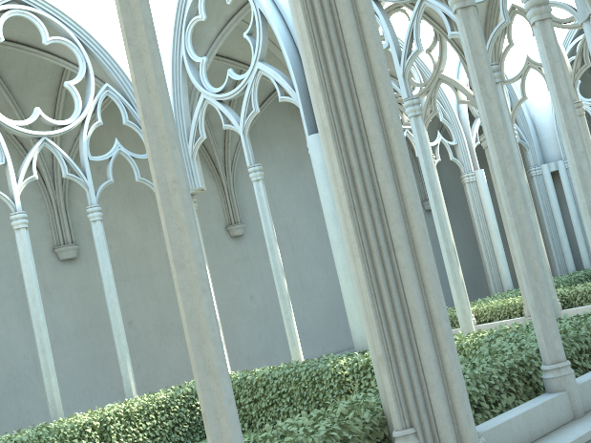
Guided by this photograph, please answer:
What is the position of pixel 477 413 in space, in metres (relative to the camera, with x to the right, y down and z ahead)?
(1.40, 1.48, 6.46)

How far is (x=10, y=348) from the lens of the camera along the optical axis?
1688 cm

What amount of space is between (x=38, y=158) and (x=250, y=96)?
251 inches

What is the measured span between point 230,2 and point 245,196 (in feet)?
28.6

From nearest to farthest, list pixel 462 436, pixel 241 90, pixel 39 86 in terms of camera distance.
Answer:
pixel 462 436
pixel 241 90
pixel 39 86

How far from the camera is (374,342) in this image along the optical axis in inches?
214

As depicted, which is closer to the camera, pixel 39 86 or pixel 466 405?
pixel 466 405

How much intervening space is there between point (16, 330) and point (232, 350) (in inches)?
208

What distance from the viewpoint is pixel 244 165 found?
72.2 ft

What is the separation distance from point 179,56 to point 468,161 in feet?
30.9

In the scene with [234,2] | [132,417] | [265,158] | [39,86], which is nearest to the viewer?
[132,417]

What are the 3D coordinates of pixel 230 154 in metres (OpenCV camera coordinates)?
(-1.62, -1.69, 21.37)

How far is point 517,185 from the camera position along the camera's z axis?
682cm

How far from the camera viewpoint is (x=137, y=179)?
14.7m

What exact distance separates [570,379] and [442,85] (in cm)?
1670

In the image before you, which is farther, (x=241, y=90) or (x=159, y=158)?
(x=241, y=90)

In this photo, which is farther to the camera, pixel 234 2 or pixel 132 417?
pixel 234 2

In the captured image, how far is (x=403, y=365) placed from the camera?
539 centimetres

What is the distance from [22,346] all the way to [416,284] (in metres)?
13.3

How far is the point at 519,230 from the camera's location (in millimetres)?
6790

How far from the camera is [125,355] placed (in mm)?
13708

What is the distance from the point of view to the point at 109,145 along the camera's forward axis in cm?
1943

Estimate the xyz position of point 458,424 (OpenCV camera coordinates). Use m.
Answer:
(1.04, 1.29, 5.37)
